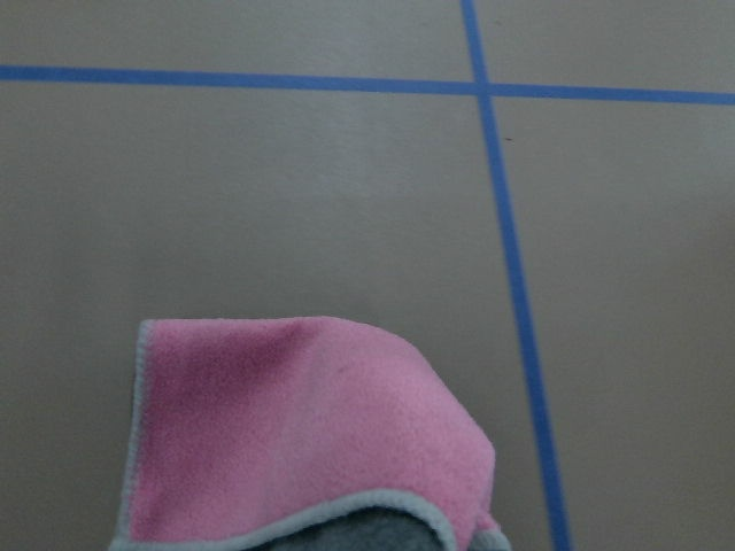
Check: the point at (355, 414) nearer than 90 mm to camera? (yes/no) No
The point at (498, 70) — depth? Measured from the camera, the point at (498, 70) is 354 mm away.
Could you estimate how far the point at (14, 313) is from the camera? From the viewpoint of this photo, the point at (14, 313) is 251 mm away.
